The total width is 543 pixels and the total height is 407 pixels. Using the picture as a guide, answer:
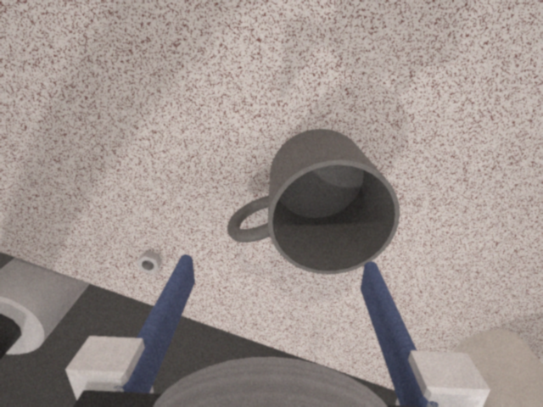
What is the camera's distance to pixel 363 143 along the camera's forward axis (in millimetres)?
256

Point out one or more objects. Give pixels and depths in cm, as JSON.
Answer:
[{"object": "mug", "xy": [323, 205], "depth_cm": 27.7}, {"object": "nut", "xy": [147, 265], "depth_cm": 30.9}]

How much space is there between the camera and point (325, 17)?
21.6 cm

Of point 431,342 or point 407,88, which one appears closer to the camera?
point 407,88

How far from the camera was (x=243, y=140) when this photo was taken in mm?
255

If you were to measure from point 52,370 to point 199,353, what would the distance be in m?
0.731

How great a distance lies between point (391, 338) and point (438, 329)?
31.2 cm

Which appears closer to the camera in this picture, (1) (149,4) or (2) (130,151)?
(1) (149,4)

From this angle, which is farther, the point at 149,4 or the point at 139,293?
the point at 139,293

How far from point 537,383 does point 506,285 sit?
92mm

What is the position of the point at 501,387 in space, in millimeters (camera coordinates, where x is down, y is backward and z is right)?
(183, -305, 229)

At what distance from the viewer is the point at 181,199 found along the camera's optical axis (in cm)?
28.0

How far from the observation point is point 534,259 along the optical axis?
1.007 ft

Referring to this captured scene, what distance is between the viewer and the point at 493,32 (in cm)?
21.9

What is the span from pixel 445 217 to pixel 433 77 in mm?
127

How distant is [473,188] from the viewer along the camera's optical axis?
0.895 ft

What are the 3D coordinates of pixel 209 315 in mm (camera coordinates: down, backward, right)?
(127, -345, -70)

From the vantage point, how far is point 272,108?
0.800ft
